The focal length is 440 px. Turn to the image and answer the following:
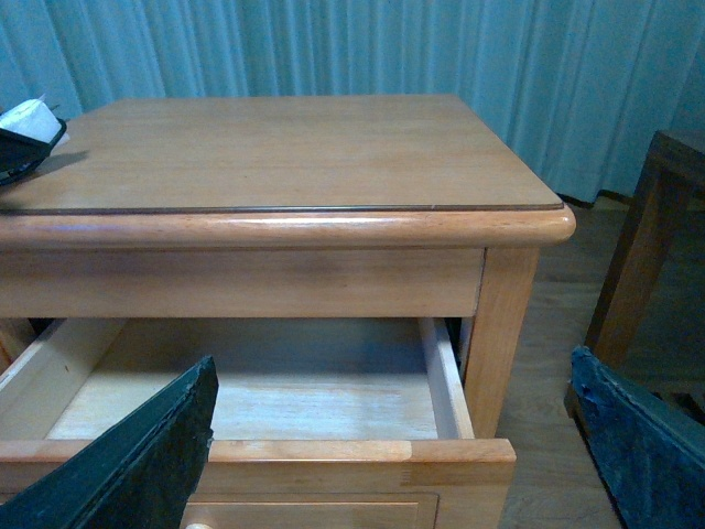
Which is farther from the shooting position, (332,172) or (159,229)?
(332,172)

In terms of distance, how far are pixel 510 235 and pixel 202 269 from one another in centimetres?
20.6

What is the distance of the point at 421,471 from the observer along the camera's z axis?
23.4cm

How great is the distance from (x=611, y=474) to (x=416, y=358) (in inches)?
14.16

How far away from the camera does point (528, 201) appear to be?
11.26 inches

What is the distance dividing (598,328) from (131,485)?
2.191 ft

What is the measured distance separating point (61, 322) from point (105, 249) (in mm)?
149

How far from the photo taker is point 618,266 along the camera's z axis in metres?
0.562

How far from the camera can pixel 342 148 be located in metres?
0.406

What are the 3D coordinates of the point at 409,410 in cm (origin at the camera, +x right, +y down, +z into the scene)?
(5.0, 12.4, 38.7)

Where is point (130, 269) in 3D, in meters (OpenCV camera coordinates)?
(-0.154, 0.000, 0.303)

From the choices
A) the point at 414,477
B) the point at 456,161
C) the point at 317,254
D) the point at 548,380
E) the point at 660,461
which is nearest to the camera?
the point at 660,461

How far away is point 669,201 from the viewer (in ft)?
1.652

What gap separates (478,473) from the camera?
23.5 cm

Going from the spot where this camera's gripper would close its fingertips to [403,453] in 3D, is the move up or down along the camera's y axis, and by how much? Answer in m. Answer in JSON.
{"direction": "down", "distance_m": 0.076}

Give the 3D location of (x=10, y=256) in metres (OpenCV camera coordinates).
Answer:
(-0.234, -0.009, 0.297)

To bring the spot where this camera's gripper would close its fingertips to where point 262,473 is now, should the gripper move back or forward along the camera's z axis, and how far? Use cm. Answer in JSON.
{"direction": "forward", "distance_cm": 13.6}

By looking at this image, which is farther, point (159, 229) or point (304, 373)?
point (304, 373)

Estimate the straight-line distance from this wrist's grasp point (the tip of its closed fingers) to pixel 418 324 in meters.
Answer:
0.386

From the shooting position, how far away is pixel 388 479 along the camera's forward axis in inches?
9.38

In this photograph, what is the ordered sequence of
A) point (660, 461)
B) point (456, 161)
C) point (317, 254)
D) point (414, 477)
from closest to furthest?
point (660, 461), point (414, 477), point (317, 254), point (456, 161)

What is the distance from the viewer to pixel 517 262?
29.9 cm

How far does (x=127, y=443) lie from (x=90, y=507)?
0.038 feet

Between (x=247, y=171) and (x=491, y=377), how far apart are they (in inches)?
10.15

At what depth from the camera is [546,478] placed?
600 mm

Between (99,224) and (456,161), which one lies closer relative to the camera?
(99,224)

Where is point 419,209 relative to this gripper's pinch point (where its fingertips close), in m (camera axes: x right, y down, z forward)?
(0.035, -0.061, 0.182)
